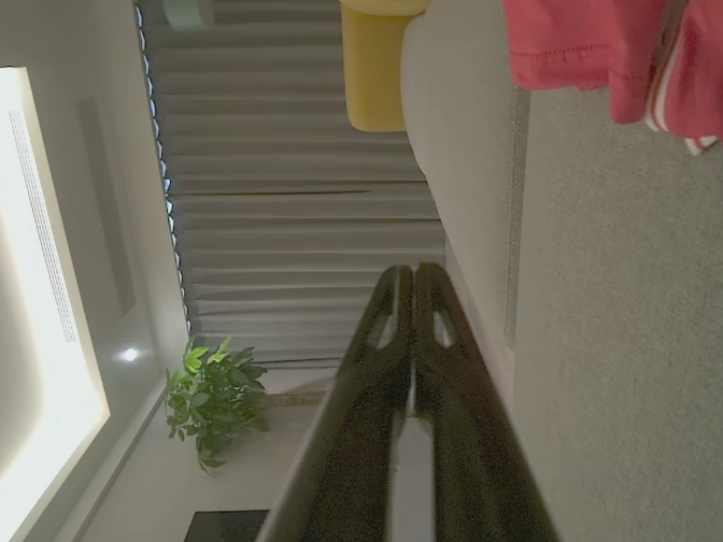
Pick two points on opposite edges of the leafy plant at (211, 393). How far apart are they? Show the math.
Physical size ≈ 62.4 cm
Edges: (185, 359), (242, 433)
Size in the image = sqrt((242 - 185)^2 + (433 - 359)^2) = 93 px
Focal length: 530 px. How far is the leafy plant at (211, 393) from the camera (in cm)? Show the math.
Distance = focal length * physical size / size in the image = 530 * 62.4 / 93 = 355.6 cm
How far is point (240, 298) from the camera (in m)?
4.179
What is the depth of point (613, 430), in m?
0.250
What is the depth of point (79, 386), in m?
3.083
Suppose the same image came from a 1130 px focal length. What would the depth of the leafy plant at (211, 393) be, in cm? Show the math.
Distance = focal length * physical size / size in the image = 1130 * 62.4 / 93 = 758.2 cm
